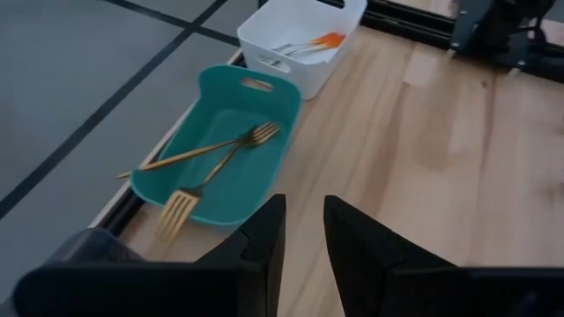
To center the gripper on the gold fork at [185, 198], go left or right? Left.
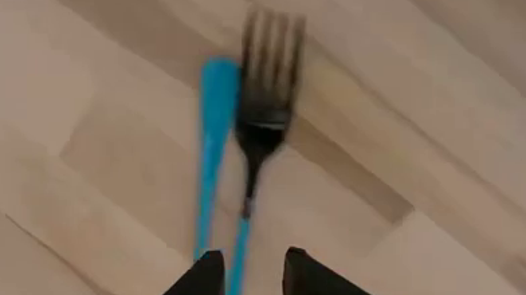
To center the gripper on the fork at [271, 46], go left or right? Right.
